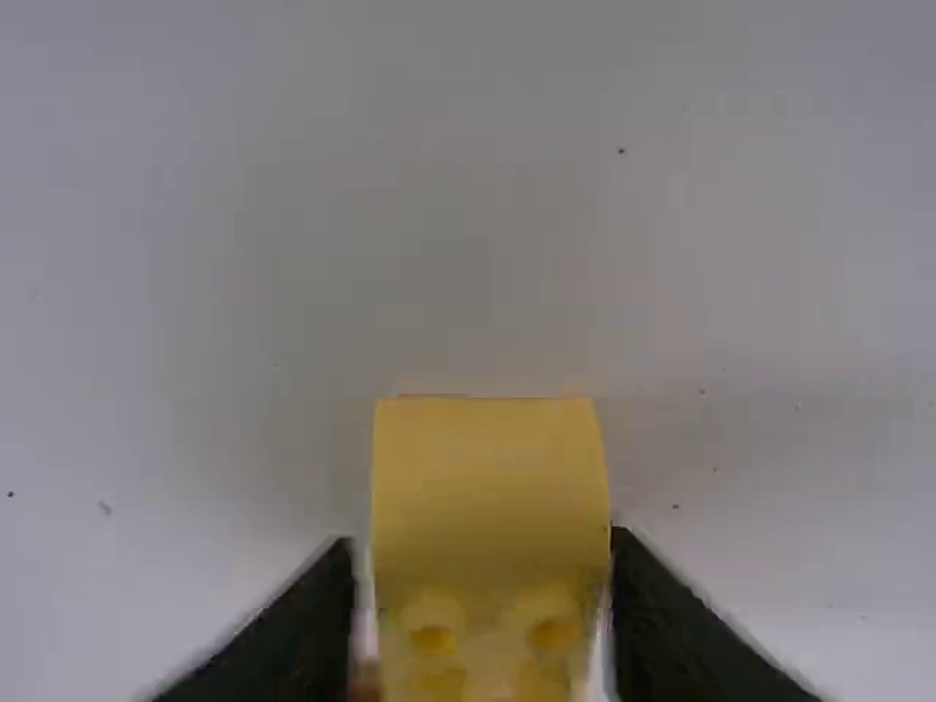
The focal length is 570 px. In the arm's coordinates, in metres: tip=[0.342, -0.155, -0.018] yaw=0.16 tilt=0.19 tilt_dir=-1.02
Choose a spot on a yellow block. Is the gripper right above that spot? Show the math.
Yellow block: pixel (492, 483)
Where the gripper would land: (483, 563)
Offset right in the picture ≈ 0.001 m
Offset up in the picture ≈ 0.025 m
Picture right, in the arm's axes = (cos(yaw), sin(yaw)) = (cos(0.16), sin(0.16)) = (0.987, 0.159)
Picture up, in the arm's axes = (-sin(yaw), cos(yaw)) = (-0.159, 0.987)
Move = offset right · picture right + offset up · picture up = 0.001 · (0.987, 0.159) + 0.025 · (-0.159, 0.987) = (-0.003, 0.025) m
Goal = tip + move = (0.342, -0.155) + (-0.003, 0.025) = (0.339, -0.130) m
Distance to move = √((-0.003)² + 0.025²) = 0.025 m
Lined up (within 0.02 m)? 0.025 ≥ 0.02, so no
